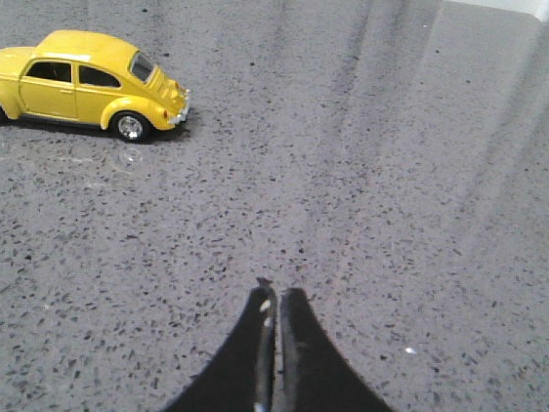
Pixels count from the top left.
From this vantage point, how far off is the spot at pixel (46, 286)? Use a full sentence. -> Seen from the camera, the spot at pixel (46, 286) lies at a depth of 16.8 cm.
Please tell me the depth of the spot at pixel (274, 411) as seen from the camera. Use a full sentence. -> The scene depth at the spot at pixel (274, 411) is 10.1 cm.
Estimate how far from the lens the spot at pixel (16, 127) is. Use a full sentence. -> The spot at pixel (16, 127) is at a depth of 24.0 cm.
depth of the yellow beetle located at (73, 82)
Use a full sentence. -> The distance from the camera to the yellow beetle located at (73, 82) is 22.5 cm.
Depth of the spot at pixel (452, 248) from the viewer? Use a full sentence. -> The range from the camera to the spot at pixel (452, 248) is 21.2 cm.
